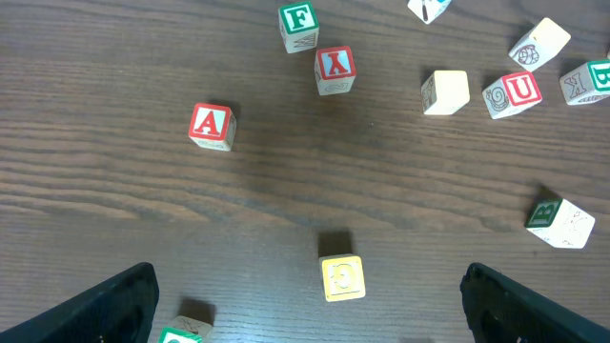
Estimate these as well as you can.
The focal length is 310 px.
In the picture, would the block at pixel [540, 44] be moved right or left to get to the yellow cube at pixel [341, 266]? left
Picture-wise, does getting the block at pixel [540, 44] to the yellow cube at pixel [341, 266] require moving it down or up? down
